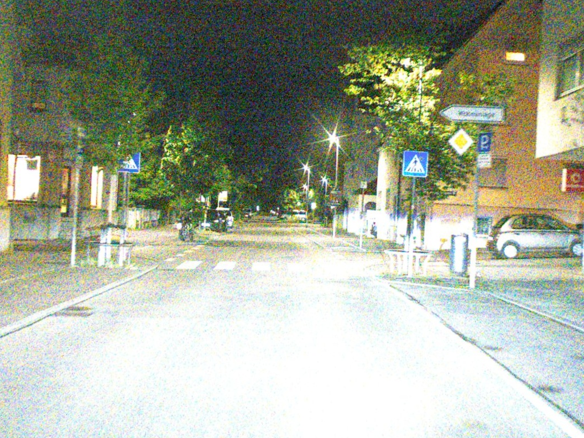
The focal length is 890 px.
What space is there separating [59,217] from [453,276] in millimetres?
21137

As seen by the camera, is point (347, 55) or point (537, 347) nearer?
point (537, 347)

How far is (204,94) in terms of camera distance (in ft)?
152

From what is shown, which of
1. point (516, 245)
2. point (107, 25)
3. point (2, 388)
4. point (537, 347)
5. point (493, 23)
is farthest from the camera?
point (493, 23)

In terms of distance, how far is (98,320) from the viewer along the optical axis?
12.4 metres

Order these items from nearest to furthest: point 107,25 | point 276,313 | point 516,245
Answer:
point 276,313 < point 107,25 < point 516,245

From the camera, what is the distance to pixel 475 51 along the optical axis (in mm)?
38827

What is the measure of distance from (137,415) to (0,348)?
12.1 feet

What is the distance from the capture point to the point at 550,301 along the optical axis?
16252 mm

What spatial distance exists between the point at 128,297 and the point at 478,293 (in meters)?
7.04

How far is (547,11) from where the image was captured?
2378cm

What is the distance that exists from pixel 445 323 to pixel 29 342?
5729 millimetres

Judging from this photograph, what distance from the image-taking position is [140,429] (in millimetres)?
6334

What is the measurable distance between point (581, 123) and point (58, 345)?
14.6 meters

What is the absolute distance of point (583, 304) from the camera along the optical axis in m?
15.6

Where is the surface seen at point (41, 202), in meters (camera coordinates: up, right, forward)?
(0.67, -10.54, 38.41)

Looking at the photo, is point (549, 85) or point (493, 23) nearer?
point (549, 85)

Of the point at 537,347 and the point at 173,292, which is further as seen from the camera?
the point at 173,292

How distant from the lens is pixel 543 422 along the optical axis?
661 cm

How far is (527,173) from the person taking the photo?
3883 cm

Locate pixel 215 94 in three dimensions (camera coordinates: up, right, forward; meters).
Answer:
(6.13, -3.93, 46.64)

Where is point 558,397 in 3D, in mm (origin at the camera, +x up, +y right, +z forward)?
(-1471, 2299, 7597)

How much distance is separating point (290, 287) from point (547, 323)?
651 cm
